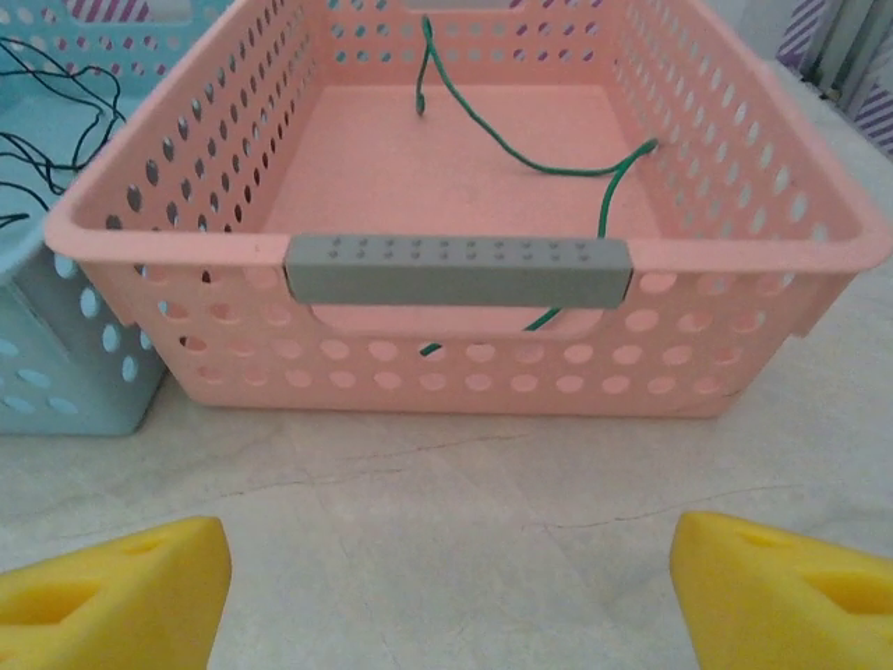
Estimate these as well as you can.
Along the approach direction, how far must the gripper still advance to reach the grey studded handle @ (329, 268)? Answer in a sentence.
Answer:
The along-axis distance from the fingertips to the grey studded handle @ (329, 268) works out to 5.1 cm.
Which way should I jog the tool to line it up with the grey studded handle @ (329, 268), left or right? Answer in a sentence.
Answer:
To line up with the grey studded handle @ (329, 268), the gripper must shift left.
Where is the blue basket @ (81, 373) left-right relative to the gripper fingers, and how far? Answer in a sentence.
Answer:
The left/right displacement of the blue basket @ (81, 373) relative to the tool tip is 10.9 cm to the left.
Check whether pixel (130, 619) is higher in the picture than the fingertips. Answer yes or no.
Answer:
No.
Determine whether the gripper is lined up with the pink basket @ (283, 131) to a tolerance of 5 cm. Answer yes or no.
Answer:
no
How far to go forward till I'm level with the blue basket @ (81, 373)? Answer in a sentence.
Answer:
Measured along the approach axis, the fingertips are short of the blue basket @ (81, 373) by 7.2 cm.
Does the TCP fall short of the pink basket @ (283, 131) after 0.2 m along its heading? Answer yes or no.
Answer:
yes
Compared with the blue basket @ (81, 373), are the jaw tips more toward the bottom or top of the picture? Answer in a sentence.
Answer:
The jaw tips are nearer the bottom of the picture than the blue basket @ (81, 373).
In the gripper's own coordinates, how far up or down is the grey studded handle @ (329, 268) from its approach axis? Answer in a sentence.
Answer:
The up/down move of the end effector in its own frame that lines it up with the grey studded handle @ (329, 268) is 3.1 cm up.
